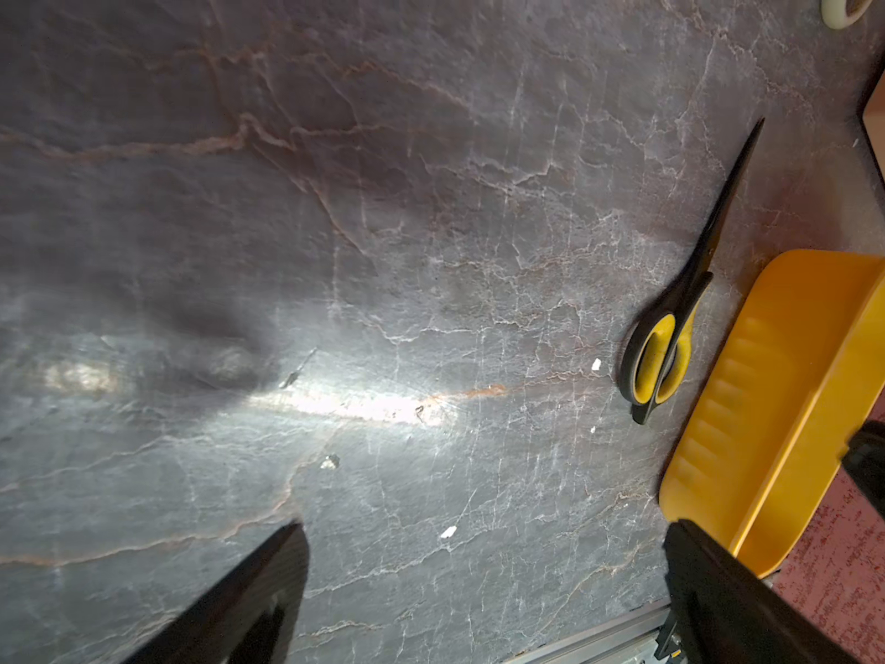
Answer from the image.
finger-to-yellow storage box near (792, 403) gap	23.3 cm
